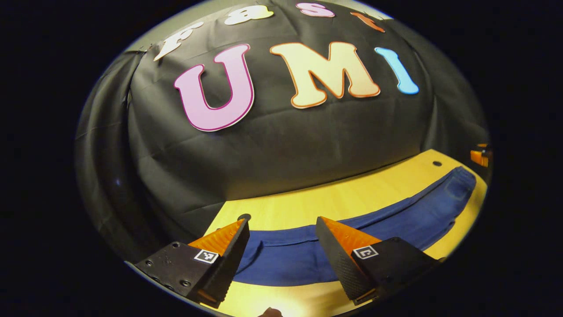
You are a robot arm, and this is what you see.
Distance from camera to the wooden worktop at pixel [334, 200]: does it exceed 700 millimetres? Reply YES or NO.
NO

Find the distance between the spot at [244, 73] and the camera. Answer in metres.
0.36 metres

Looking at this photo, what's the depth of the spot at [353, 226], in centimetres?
28 centimetres

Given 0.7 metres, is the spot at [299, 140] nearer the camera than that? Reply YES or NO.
YES

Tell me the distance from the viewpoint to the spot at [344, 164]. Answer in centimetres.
51 centimetres

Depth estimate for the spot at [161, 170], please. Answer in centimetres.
50 centimetres

